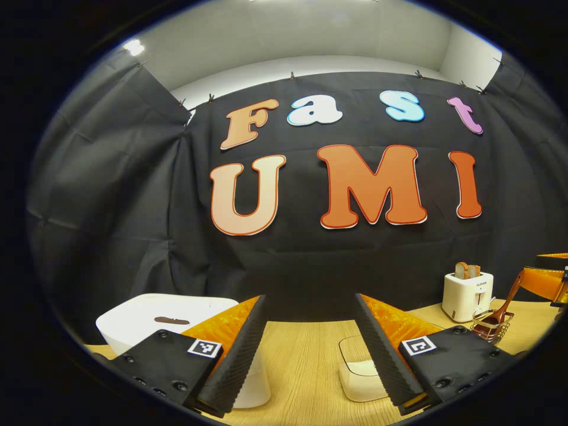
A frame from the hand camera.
Q: Compute the depth of the spot at pixel x=231, y=262 in camera coordinates. (in millimeters)
A: It's 682 mm away.
Q: Compute the depth of the spot at pixel x=254, y=293 in camera coordinates. (in millimeters)
A: The spot at pixel x=254, y=293 sits about 631 mm away.
Q: Determine whether the spot at pixel x=228, y=87 is positioned farther from the camera than the spot at pixel x=419, y=212. (Y/N)
A: Y.
Q: how far past the spot at pixel x=290, y=350 is the spot at pixel x=257, y=207, depth-wise
(in millimeters)
A: 266 mm behind.
Q: Work out how far the spot at pixel x=348, y=315 is from the camera's viewpoint. (in millimeters)
A: The spot at pixel x=348, y=315 sits about 546 mm away.
